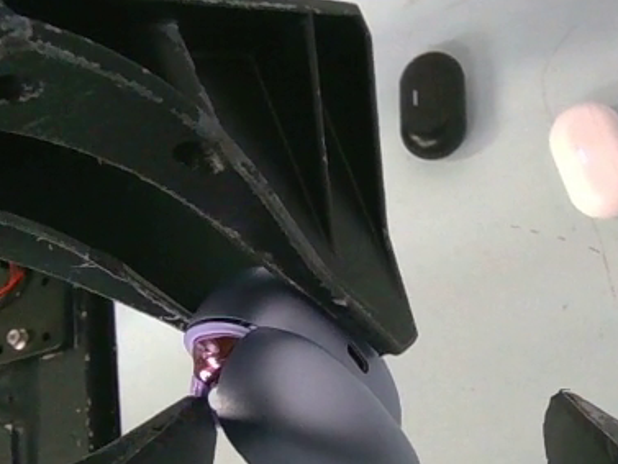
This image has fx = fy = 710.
Check the length of the black oval case at column 435, row 102.
[a] 2.6 inches [b] 1.4 inches
[a]
Could a parallel gripper set to 0.6 inches close around the black oval case at column 435, row 102?
[a] Yes [b] No
[b]
Please determine how far apart the black oval case at column 435, row 102 and the white oval case at column 597, row 159 are.
[a] 3.9 inches [b] 2.2 inches
[a]
